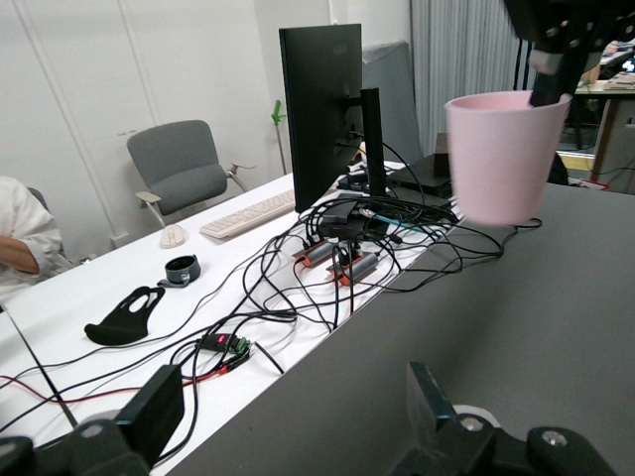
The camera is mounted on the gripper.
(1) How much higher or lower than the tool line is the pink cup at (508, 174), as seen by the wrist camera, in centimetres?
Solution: up by 11 cm
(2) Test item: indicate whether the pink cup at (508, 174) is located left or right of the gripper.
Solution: right
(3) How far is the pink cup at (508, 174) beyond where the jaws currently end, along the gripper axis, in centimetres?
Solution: roughly 25 cm
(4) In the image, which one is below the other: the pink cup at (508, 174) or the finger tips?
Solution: the finger tips
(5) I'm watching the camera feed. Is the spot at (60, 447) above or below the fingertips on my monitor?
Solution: below
